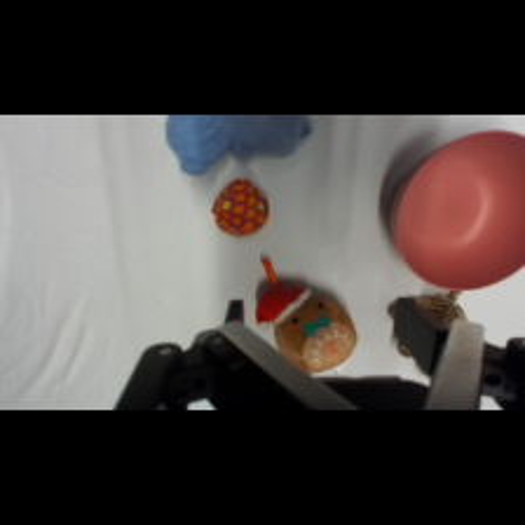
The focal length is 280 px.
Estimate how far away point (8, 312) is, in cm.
41.8
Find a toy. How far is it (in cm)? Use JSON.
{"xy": [315, 331], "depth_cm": 33.8}
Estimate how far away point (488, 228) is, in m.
0.353
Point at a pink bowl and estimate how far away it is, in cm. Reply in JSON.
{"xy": [460, 223], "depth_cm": 36.2}
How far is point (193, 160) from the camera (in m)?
0.288
